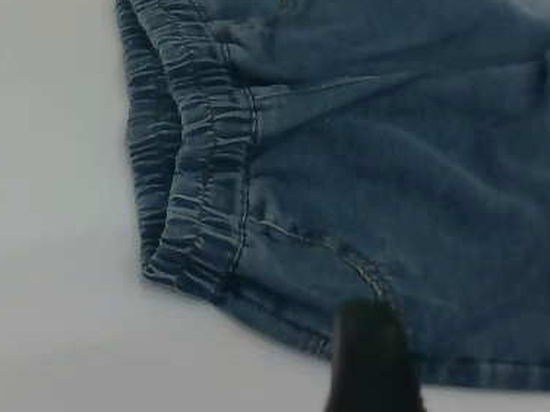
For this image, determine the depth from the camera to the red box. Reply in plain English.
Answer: The camera can't see the red box from here.
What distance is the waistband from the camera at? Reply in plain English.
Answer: Close to 18.7 inches.
